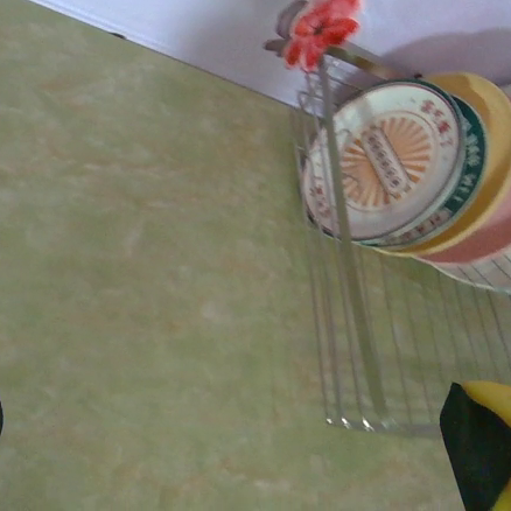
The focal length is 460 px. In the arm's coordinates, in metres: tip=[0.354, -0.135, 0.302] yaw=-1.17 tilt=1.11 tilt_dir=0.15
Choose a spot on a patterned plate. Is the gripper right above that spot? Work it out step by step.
Patterned plate: at (398, 131)
Spot straight below the gripper: (39, 459)
Gap right in the picture ≈ 0.273 m
Gap up in the picture ≈ 0.307 m
Picture right, in the arm's axes = (cos(yaw), sin(yaw)) = (cos(-1.17), sin(-1.17)) = (0.390, -0.921)
Picture up, in the arm's axes = (-sin(yaw), cos(yaw)) = (0.921, 0.390)
Move = gap right × picture right + gap up × picture up = 0.273 × (0.390, -0.921) + 0.307 × (0.921, 0.390) = (0.389, -0.132) m
Goal = tip + move = (0.354, -0.135) + (0.389, -0.132) = (0.743, -0.267) m
Length of the move = √(0.389² + (-0.132)²) = 0.411 m
Lined up (within 0.02 m)? 0.411 ≥ 0.02, so no
